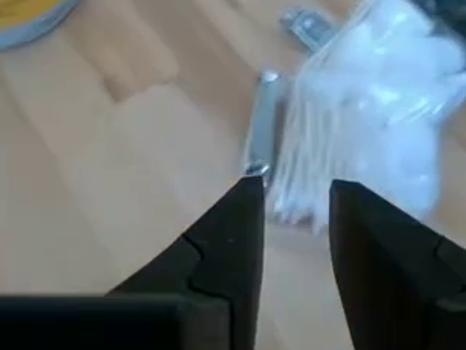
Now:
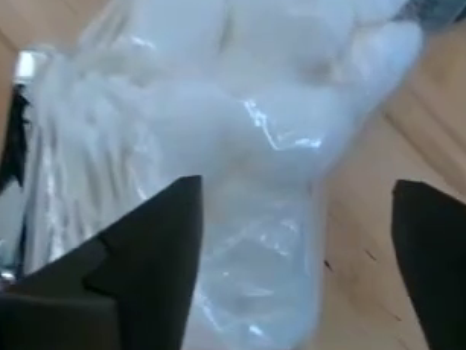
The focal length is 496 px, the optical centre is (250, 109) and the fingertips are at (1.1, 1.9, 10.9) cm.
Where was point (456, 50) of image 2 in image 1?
out of view
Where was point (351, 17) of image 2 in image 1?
[441, 68]
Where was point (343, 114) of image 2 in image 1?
[444, 102]
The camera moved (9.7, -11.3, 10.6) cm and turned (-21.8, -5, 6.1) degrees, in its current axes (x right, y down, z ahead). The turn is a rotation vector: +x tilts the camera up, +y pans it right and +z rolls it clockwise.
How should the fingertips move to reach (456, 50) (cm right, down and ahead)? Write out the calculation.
In image 1: out of view, so can't triangulate
Depth by eye ≈ 16.3 cm
Right of the camera = (x − centre x) × depth / focal length = (456 − 250) × 16.3 / 496 = 6.8 cm
Down from the camera = (y − centre y) × depth / focal length = (50 − 109) × 16.3 / 496 = -1.9 cm
Offset = (right, down, depth) − fingertips = (6.8, -1.9, 16.3) − (1.1, 1.9, 10.9) = (5.7, -3.8, 5.4) cm
Would the fingertips close on that exact spot? no
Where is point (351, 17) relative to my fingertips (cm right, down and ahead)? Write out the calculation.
In image 1: (441, 68)
Lens distortion: small
With the camera's turn undone = (441, 68) rotated by (21.8, 5, -6.1) degrees = (503, -172)
Parallax in y = -172 − 17 = -189 px
Pixels from centre = -172 − 109 = -281 px
Depth = (focal length × move down − pixels from centre × move ahead) / parallax = (496 × (-11.3) − (-281) × 10.6) / (-189) = (-5604.8 − (-2978.6)) / (-189) = -2626.2 / (-189) = 13.9 cm
Right of the camera = (x − centre x) × depth / focal length = (351 − 250) × 13.9 / 496 = 2.8 cm
Down from the camera = (y − centre y) × depth / focal length = (17 − 109) × 13.9 / 496 = -2.6 cm
Offset = (right, down, depth) − fingertips = (2.8, -2.6, 13.9) − (1.1, 1.9, 10.9) = (1.7, -4.5, 3.0) cm
Would the fingertips close on that exact spot? no
